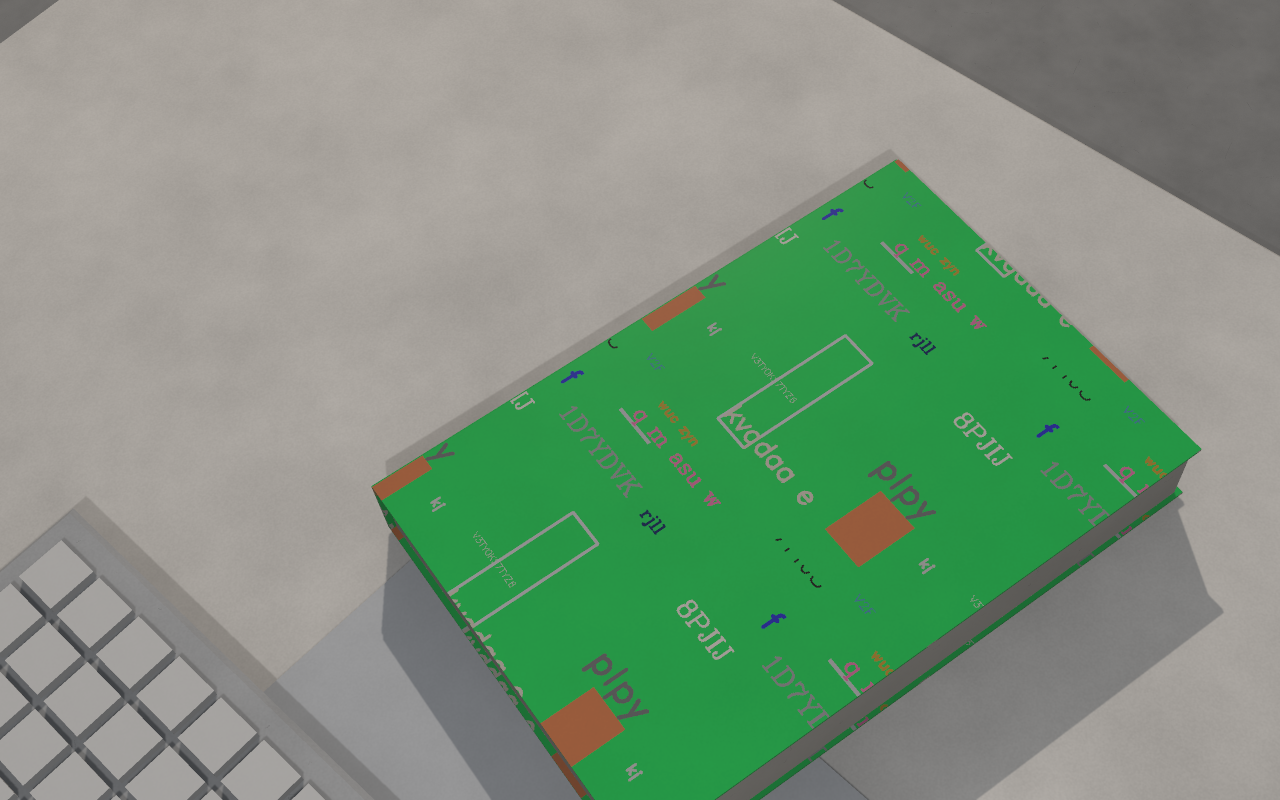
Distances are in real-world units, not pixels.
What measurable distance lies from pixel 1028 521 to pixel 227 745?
23.4cm

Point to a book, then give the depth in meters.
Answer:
(781, 499), 0.490 meters

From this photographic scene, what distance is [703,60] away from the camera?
0.617 meters

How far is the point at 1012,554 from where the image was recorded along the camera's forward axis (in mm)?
476

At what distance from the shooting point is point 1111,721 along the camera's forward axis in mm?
479

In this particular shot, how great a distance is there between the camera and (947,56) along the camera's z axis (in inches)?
63.61

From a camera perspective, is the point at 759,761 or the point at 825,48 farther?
the point at 825,48

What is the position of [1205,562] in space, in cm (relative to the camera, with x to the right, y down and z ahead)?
(16.8, 4.8, 50.2)

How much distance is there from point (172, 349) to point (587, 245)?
0.144 metres

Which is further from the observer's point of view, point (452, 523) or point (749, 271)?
point (749, 271)

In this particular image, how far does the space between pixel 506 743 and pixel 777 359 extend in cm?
14.0

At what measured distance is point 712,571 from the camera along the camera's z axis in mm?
479

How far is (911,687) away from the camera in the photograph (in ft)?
1.592

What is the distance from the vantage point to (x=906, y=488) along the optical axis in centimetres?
48.9

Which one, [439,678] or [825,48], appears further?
[825,48]

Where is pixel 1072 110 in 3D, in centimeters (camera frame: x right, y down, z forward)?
(40.2, -26.9, 157.1)

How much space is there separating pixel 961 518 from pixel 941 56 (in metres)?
1.206

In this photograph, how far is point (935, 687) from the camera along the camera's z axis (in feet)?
1.599
